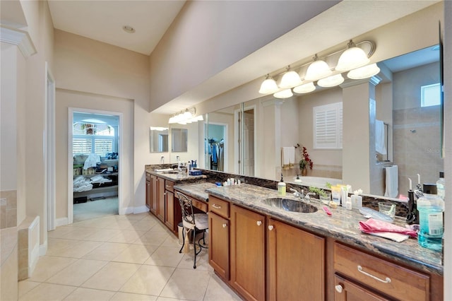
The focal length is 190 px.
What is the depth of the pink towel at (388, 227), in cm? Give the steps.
Opposite edges: (359, 225), (416, 231)
Actual size ~ 30.4 cm
Apparent size = sqrt((416 - 359)**2 + (231 - 225)**2) = 57 px
Depth = focal length * actual size / apparent size = 190 * 30.4 / 57 = 101.3 cm
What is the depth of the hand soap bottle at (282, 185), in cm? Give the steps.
Opposite edges: (281, 172), (283, 195)
Actual size ~ 23.8 cm
Apparent size = sqrt((283 - 281)**2 + (195 - 172)**2) = 23 px
Depth = focal length * actual size / apparent size = 190 * 23.8 / 23 = 196.6 cm
